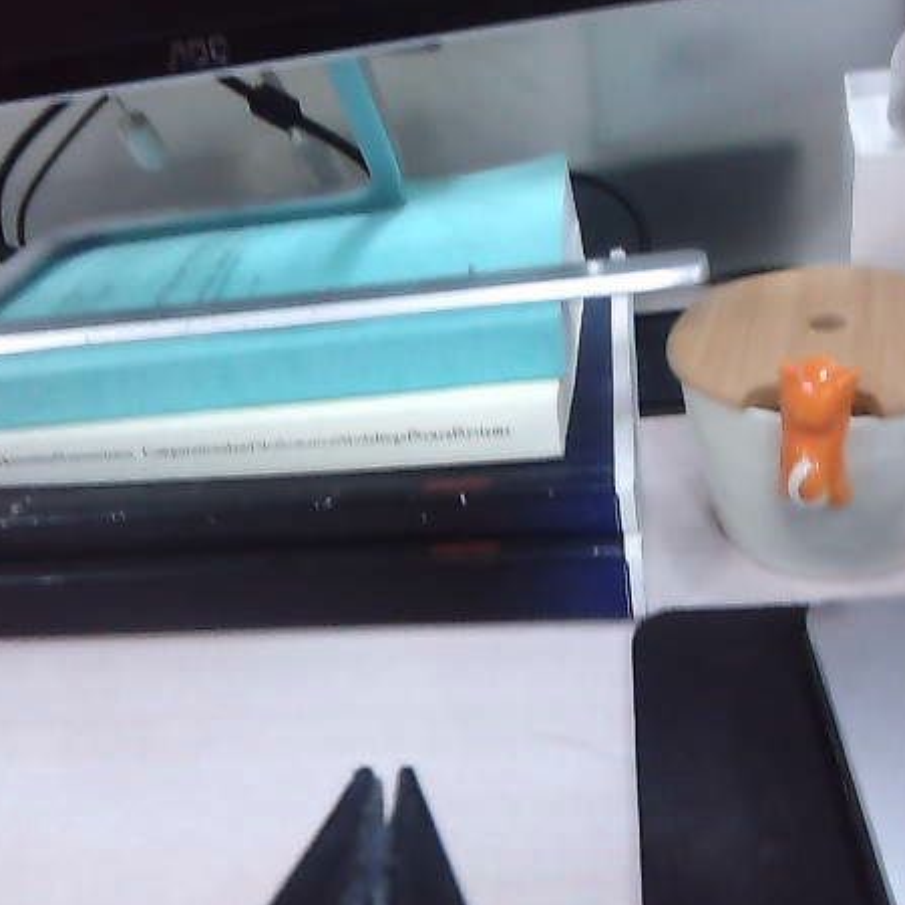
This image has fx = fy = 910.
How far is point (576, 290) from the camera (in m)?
0.326
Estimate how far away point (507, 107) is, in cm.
51.6
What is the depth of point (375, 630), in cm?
33.5
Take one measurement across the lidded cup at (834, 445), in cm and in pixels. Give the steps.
Actual size: about 11.4 cm
Edges: (834, 266), (834, 574)
Size in pixels = 574 - 266 = 308 px
